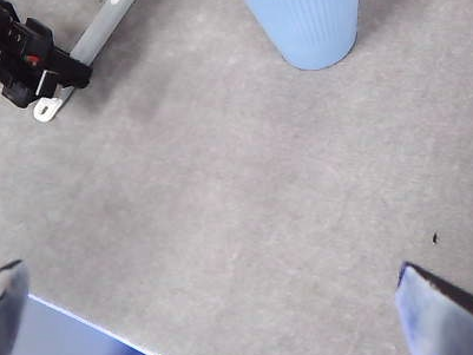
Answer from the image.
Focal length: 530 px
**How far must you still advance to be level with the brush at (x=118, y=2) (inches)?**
About 13.9 in along the axis.

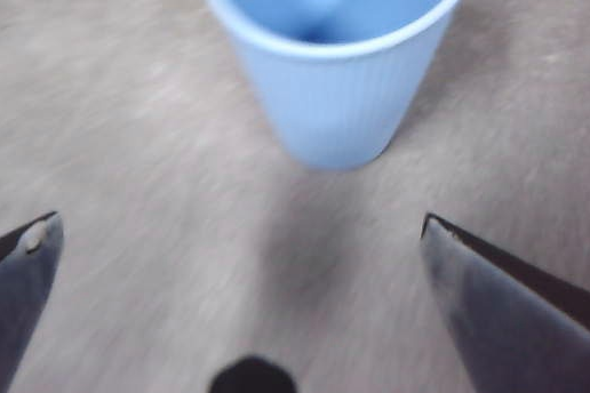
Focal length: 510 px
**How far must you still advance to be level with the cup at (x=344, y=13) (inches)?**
About 4.2 in along the axis.

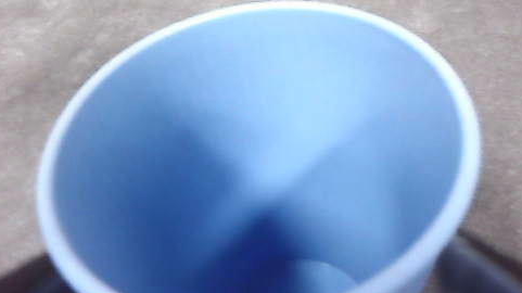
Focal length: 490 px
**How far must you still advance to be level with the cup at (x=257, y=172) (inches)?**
About 0.7 in along the axis.

